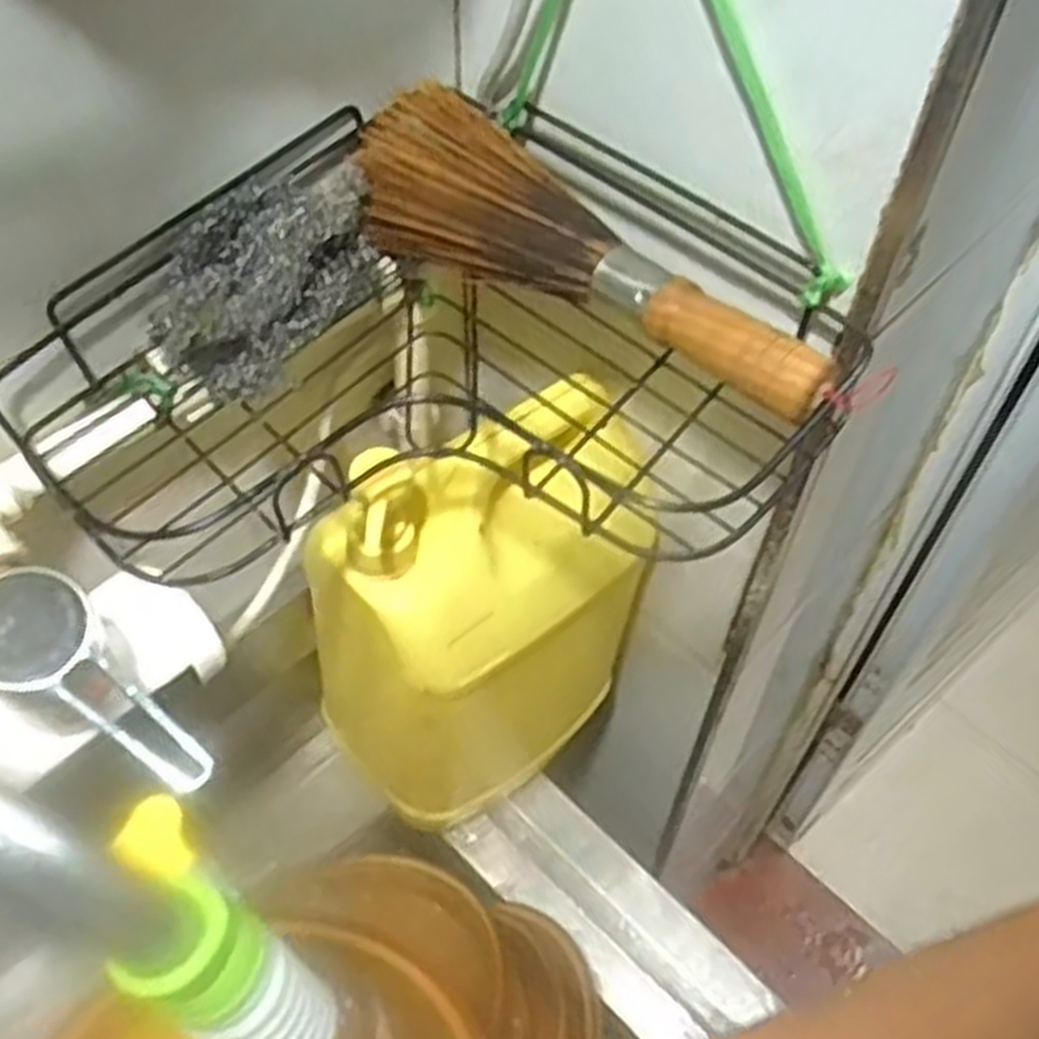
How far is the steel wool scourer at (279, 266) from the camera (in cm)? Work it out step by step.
Opposite edges: (165, 364), (363, 177)
Real size parallel to the image plane ≈ 12.1 cm
Size in pixels = √((363 - 165)² + (364 - 177)²) = 272 px
Focal length ≈ 1050 px
Depth = focal length × real size / size in pixels = 1050 × 12.1 / 272 = 46.7 cm
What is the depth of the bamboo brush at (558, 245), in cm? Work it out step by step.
Opposite edges: (371, 117), (799, 422)
Real size parallel to the image plane ≈ 23.0 cm
Size in pixels = √((799 - 371)² + (422 - 117)²) = 526 px
Depth = focal length × real size / size in pixels = 1050 × 23.0 / 526 = 45.9 cm
